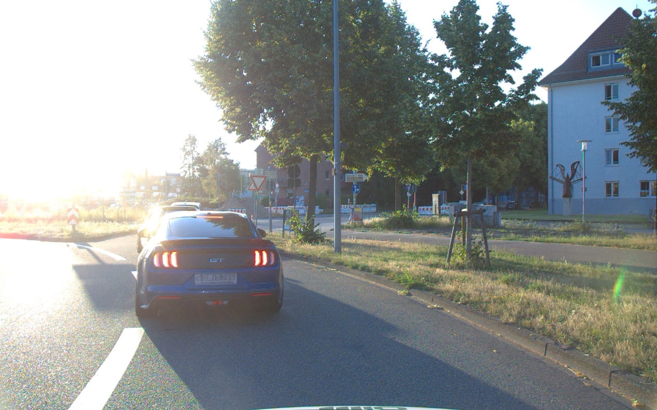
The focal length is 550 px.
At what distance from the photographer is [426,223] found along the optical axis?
104ft

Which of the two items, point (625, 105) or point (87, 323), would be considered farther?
point (625, 105)

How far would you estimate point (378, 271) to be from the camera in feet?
37.7

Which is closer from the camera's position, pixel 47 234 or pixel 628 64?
pixel 628 64

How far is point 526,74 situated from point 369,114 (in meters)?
7.93

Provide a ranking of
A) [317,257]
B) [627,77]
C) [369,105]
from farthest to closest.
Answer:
[369,105], [627,77], [317,257]

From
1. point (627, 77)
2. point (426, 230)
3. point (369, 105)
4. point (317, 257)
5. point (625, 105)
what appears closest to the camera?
point (317, 257)

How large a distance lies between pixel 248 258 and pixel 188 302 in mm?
876

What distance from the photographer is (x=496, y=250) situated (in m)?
14.9

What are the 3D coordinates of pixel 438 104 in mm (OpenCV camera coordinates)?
(2523, -2234, 13297)

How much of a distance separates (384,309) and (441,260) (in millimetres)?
5397

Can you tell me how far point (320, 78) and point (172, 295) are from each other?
1293 cm

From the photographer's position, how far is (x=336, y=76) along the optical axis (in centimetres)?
1610

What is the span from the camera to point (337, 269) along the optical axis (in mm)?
13105

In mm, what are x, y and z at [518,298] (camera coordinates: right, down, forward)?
(2663, 1336, 7970)

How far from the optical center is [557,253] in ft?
48.8

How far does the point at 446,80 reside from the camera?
41.8 feet

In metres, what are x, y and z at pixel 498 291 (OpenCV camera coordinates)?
(2.54, 1.33, 8.50)

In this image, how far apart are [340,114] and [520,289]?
9934 millimetres

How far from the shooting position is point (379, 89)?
20.0 m

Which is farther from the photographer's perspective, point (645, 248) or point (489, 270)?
point (645, 248)

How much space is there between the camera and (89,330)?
6476 mm

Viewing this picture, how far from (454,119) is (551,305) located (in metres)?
5.19
